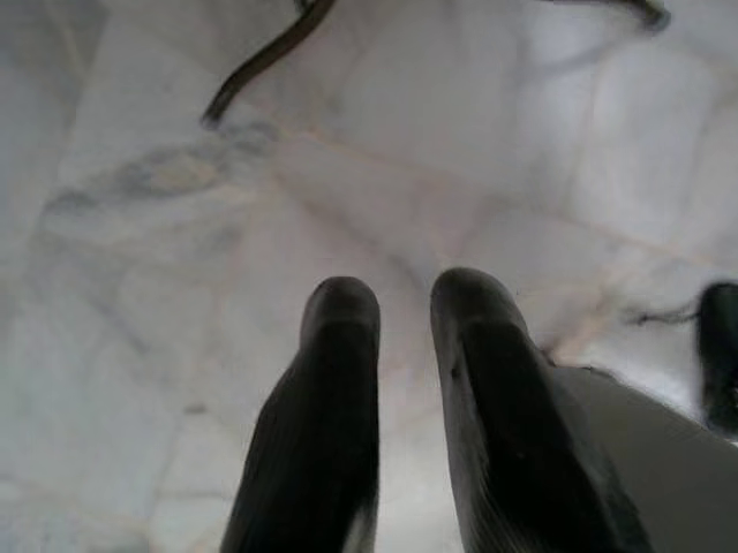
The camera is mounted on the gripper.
Q1. Give an estimate of the distance between the surface at x=688, y=210 and the pale grey marbled floor tiles at x=174, y=289.
A1. 704 mm

Q2. Distance between the surface at x=224, y=387 and the surface at x=235, y=167 please
A2. 314 mm

Q3. Distance of the pale grey marbled floor tiles at x=174, y=289 from the lens?
A3. 680 mm

Q4. I need the actual distance from the surface at x=377, y=260 to the surface at x=385, y=222, not the on-screen one.
A4. 53 mm

Q5. What's the spatial distance between the surface at x=665, y=199 and the surface at x=369, y=52?
A5. 436 mm

Q6. I want to know how far the surface at x=385, y=222 is from the camera.
A6. 640 mm

